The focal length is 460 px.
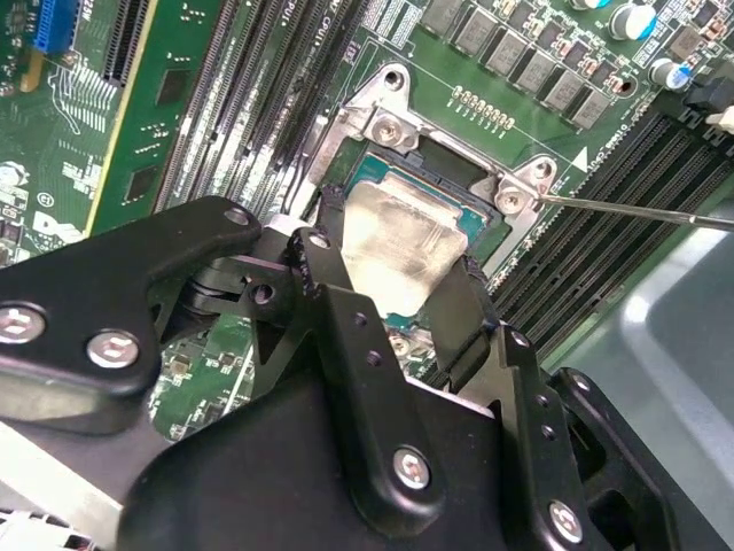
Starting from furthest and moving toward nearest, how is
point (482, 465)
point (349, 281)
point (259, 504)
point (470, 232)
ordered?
point (470, 232) → point (349, 281) → point (482, 465) → point (259, 504)

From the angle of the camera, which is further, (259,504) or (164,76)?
(164,76)

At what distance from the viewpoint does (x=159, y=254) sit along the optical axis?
81mm

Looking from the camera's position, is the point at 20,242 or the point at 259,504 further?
the point at 20,242

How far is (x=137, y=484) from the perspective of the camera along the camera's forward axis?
54mm

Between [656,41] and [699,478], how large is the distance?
0.125m

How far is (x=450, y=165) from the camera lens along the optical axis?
0.470 ft

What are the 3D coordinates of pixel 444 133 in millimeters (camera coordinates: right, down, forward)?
(24, -42, 136)

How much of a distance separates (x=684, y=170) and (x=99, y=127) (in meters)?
0.184

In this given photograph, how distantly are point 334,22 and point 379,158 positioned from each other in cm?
3.9

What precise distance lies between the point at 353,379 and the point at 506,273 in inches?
4.35

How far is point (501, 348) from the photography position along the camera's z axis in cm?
11.2

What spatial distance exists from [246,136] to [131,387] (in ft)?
0.320

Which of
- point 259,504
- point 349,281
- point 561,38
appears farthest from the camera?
point 561,38

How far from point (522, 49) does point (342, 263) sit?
3.07 inches

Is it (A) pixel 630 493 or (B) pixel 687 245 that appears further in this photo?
(B) pixel 687 245

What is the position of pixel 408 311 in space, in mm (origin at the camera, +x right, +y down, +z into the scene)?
(16, 13, 161)

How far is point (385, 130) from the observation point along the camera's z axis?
134 millimetres

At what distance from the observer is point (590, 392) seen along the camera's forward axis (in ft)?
0.361

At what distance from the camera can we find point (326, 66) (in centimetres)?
12.8

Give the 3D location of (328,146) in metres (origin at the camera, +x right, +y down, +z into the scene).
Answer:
(-0.011, -0.039, 0.140)

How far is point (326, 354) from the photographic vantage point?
8.0 cm

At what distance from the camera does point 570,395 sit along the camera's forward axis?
0.354 feet
